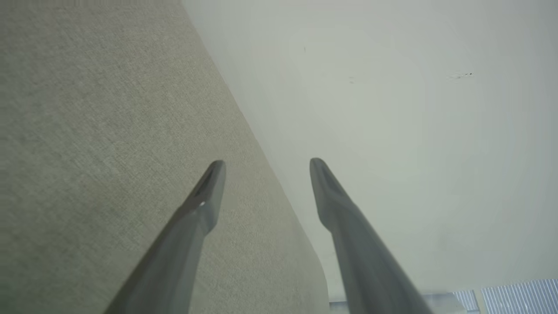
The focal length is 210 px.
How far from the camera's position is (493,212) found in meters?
0.756

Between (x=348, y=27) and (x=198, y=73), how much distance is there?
14.87 inches

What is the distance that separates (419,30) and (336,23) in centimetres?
19.3

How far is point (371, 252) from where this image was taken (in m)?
0.062

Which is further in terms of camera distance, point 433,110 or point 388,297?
point 433,110

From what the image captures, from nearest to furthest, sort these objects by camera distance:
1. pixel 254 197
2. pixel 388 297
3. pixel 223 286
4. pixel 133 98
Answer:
pixel 388 297 < pixel 133 98 < pixel 223 286 < pixel 254 197

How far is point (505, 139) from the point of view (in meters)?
0.604

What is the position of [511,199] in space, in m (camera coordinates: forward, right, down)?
(0.719, 0.834, 0.179)

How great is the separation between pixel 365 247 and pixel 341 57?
0.548 meters

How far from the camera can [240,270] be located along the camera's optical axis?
0.866 feet

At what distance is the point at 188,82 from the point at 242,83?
1.041 feet

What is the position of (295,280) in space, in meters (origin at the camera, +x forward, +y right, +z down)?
(0.415, 0.034, 0.255)

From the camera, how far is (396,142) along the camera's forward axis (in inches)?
25.23

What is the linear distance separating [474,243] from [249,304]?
3.502ft

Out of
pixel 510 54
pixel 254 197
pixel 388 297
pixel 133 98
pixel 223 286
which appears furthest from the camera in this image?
pixel 510 54

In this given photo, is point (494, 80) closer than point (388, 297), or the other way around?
point (388, 297)

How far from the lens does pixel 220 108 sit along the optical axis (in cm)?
34.0

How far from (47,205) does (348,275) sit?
16.6cm

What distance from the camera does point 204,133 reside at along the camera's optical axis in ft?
0.908

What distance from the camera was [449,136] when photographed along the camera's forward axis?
2.022 feet

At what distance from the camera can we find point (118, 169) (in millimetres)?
162

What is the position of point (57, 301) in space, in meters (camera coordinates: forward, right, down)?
(0.111, -0.126, 0.086)

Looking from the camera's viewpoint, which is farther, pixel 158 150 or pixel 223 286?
pixel 223 286
